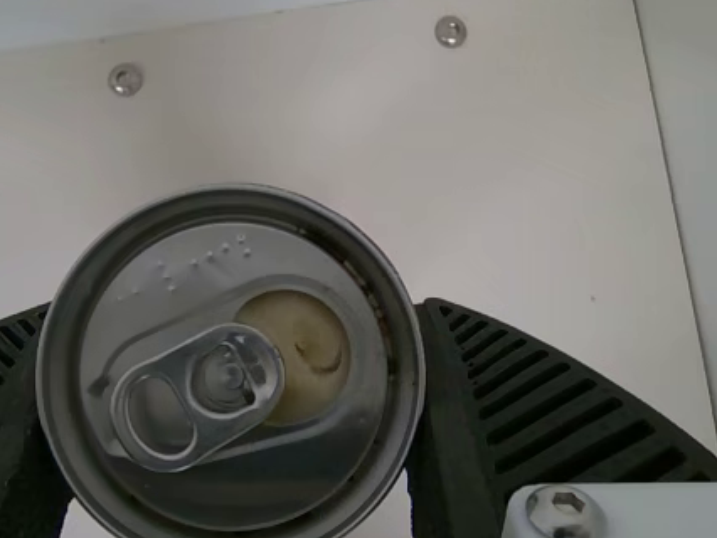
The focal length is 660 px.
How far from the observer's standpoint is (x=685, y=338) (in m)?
0.297

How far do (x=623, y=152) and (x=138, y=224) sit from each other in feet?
0.835

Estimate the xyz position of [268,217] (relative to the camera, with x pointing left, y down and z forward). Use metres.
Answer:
(0.013, -0.008, 0.097)

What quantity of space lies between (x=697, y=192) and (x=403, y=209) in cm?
12.2

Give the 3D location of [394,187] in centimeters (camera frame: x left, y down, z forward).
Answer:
(-1.5, -3.4, 28.1)

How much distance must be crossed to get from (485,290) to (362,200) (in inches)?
2.51

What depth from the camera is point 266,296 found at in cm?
9.5

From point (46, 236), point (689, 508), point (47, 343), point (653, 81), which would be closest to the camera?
point (689, 508)

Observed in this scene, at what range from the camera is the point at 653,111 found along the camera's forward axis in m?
0.301

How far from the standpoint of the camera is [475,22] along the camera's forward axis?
0.291m

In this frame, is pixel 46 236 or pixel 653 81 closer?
pixel 46 236

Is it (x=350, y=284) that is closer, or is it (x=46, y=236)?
(x=350, y=284)

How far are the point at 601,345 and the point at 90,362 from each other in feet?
0.805

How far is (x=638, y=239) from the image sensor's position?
296 millimetres

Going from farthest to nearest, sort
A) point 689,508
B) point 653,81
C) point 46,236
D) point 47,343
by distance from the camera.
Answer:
1. point 653,81
2. point 46,236
3. point 47,343
4. point 689,508

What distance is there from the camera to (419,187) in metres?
0.282

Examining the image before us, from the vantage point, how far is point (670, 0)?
28.4 centimetres

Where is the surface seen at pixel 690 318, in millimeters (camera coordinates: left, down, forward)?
(-142, 22, 298)

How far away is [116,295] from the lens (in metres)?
0.093

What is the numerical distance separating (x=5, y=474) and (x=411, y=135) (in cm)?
23.3

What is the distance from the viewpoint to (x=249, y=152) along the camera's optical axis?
0.892 feet

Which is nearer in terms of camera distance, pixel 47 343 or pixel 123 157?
pixel 47 343
